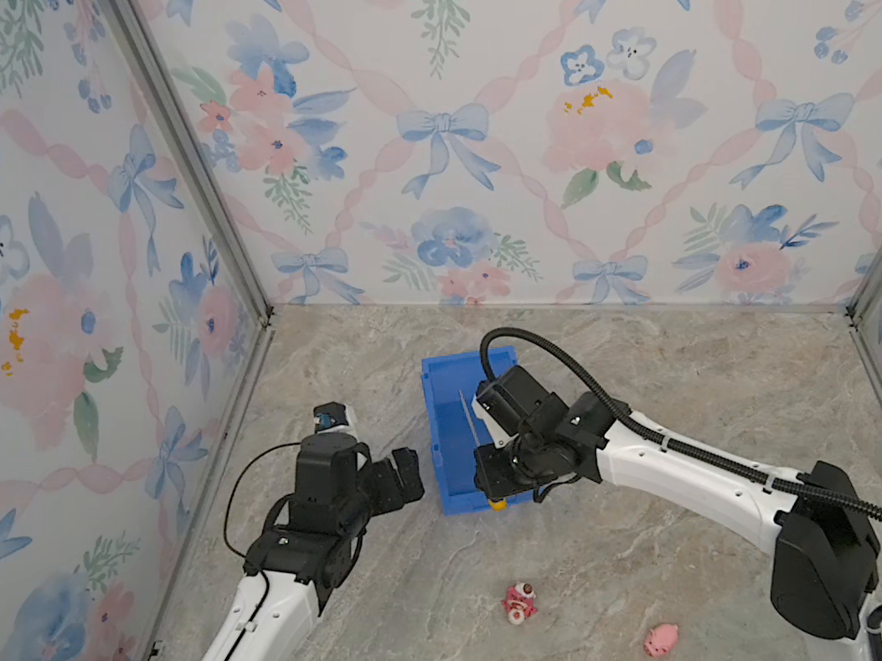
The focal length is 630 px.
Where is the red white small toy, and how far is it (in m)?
(519, 603), 0.829 m
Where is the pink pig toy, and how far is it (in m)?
(661, 639), 0.823 m
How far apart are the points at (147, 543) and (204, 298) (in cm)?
41.1
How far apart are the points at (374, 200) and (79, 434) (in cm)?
56.2
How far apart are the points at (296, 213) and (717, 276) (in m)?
0.784
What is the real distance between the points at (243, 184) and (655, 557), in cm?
89.0
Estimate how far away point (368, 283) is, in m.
1.219
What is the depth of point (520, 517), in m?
0.953
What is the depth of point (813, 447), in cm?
102.8
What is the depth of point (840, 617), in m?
0.498
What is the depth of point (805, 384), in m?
1.112
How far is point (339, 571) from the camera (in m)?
0.603
